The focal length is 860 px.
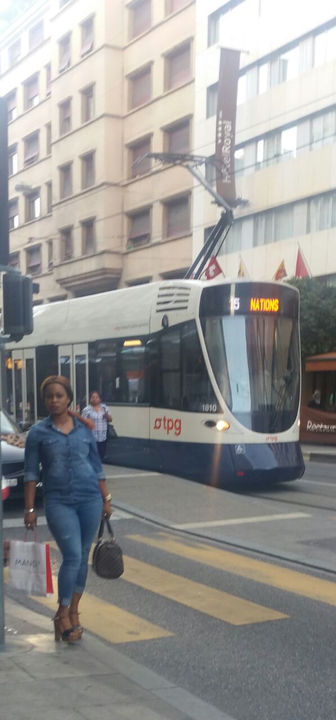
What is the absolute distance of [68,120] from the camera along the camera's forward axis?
4116cm

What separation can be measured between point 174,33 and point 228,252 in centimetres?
988

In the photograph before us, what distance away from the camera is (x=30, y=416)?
19.8 m

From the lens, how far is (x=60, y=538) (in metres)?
5.28

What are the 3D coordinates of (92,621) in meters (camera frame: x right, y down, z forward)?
(-0.54, 1.88, 6.16)

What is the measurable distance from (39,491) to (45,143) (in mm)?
35963

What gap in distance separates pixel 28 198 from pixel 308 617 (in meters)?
42.9

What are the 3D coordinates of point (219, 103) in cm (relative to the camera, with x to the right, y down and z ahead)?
(183, -917, 3053)

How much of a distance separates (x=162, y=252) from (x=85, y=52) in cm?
1121

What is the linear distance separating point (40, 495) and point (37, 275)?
34.4 metres

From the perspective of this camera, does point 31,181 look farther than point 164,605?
Yes

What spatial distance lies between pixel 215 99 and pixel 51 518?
29.9 metres

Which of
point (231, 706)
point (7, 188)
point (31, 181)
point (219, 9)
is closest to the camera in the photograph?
point (231, 706)

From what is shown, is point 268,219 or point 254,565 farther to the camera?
point 268,219

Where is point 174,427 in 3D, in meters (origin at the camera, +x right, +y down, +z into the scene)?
(0.11, 1.10, 13.96)

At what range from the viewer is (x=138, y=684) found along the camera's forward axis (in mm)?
4559

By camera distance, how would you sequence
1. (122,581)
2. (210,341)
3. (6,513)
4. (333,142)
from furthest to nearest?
(333,142) → (210,341) → (6,513) → (122,581)

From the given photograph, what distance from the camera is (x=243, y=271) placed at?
101 ft

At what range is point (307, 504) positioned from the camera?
12031 millimetres

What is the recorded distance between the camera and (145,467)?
15.0 metres

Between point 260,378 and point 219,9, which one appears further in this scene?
point 219,9

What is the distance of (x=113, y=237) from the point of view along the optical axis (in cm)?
3766

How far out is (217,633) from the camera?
232 inches
